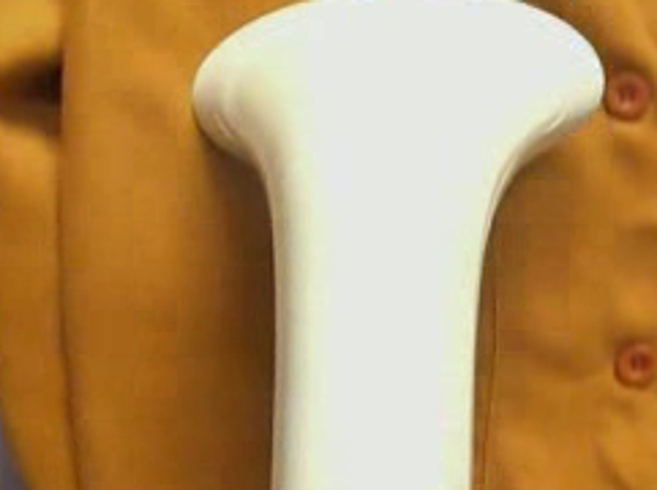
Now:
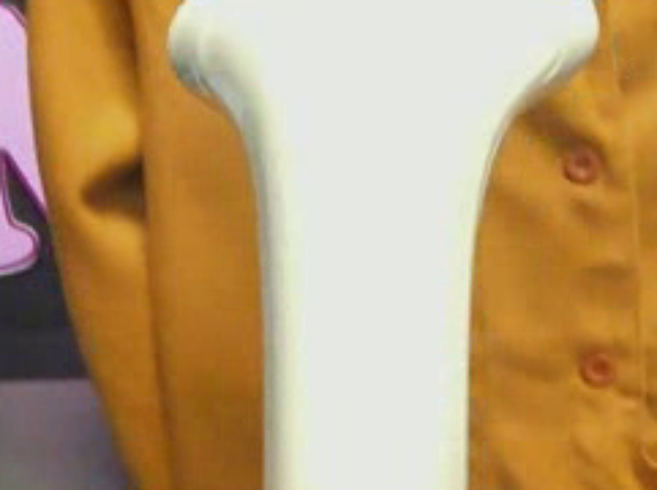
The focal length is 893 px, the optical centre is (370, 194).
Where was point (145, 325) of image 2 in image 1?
[50, 279]
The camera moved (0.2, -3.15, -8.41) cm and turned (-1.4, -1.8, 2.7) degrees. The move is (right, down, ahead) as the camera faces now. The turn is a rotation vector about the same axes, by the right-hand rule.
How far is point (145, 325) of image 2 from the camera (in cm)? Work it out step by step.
Match in image 1: (50, 279)
Lens distortion: too large to triangulate
Estimated depth ≈ 35.1 cm
